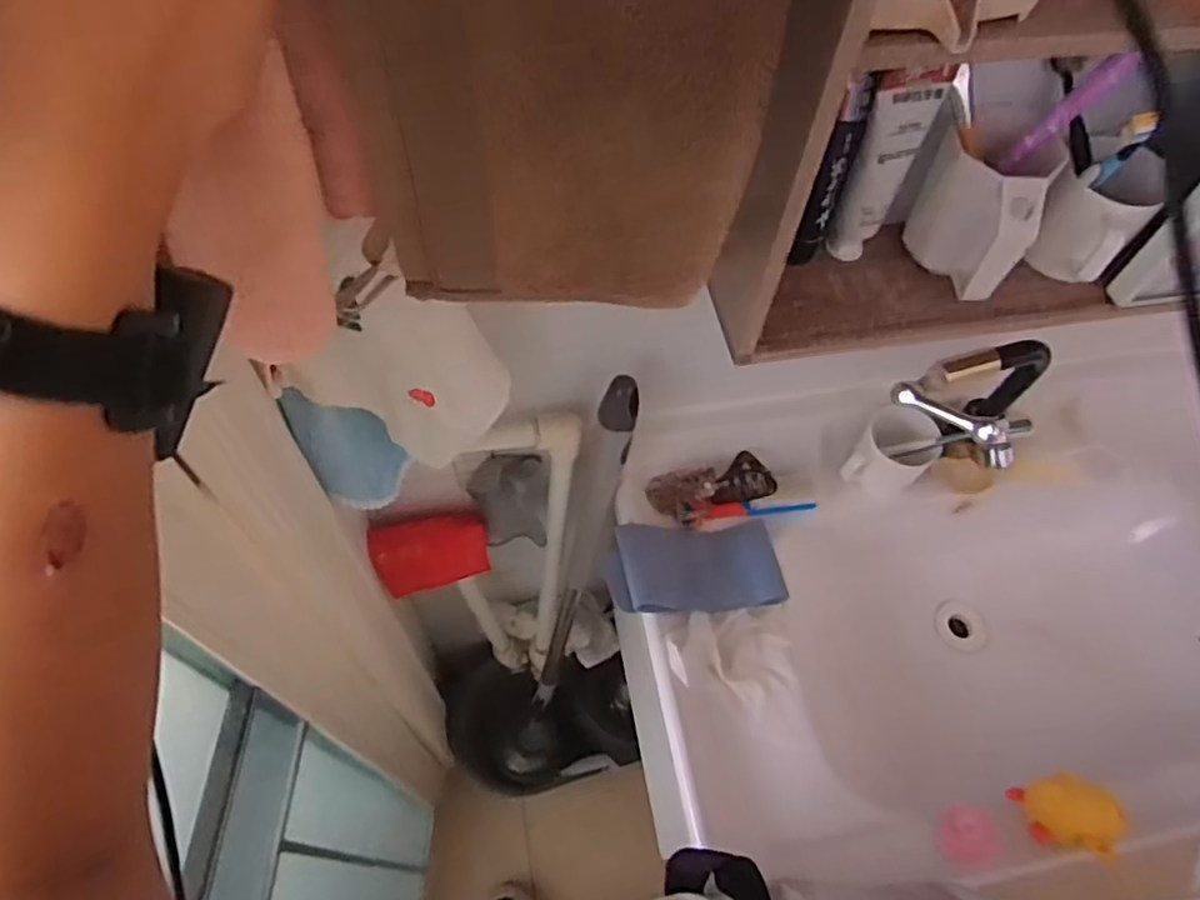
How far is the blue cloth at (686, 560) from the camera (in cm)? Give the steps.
Endpoints: (605, 572), (780, 567)
True span ≈ 17.7 cm
Apparent span = √((780 - 605)² + (572 - 567)²) = 175 px
Focal length ≈ 750 px
Depth = focal length × true span / apparent span = 750 × 17.7 / 175 = 75.9 cm
